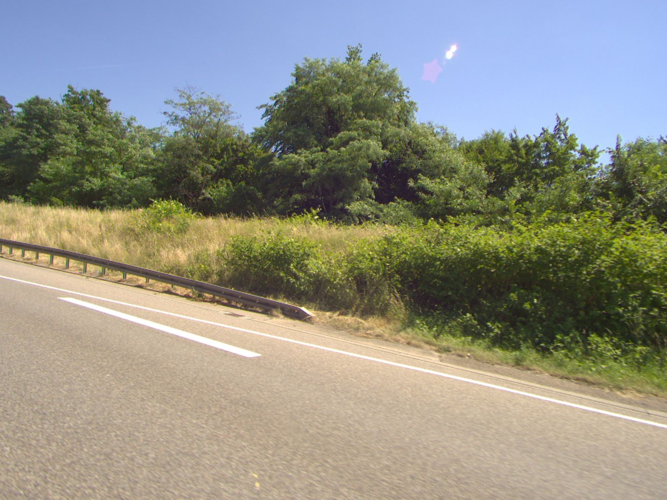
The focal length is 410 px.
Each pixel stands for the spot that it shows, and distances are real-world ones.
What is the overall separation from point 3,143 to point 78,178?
2492 cm

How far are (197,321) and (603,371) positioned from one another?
8106mm

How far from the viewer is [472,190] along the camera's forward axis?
80.9 ft

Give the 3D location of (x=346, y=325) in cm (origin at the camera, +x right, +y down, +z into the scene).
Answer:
(33, 179, 1012)

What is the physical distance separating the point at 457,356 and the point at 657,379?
3455 mm

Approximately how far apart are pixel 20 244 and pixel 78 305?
13369 mm

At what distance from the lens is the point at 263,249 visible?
516 inches

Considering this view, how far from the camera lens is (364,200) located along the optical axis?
1041 inches

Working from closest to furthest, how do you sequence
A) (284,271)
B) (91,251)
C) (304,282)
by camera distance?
(304,282) < (284,271) < (91,251)

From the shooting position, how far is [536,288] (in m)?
9.60

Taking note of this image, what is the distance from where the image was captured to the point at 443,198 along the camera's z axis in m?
25.9

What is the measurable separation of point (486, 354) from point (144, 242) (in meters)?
16.0

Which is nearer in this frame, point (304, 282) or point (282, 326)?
point (282, 326)

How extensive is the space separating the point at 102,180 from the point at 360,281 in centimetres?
3598

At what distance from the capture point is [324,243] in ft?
49.5

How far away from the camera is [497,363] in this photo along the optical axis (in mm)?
8092

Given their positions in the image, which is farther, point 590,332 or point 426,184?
point 426,184

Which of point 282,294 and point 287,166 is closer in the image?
point 282,294

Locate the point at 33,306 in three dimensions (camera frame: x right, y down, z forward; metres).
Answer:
(-5.89, 1.08, 7.91)

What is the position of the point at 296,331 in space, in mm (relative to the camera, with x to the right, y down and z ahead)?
(-865, 1798, 9412)

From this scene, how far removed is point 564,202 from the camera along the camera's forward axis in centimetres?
1897

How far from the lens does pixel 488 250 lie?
10.5 metres

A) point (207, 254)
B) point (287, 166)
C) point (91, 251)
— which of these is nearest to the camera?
point (207, 254)
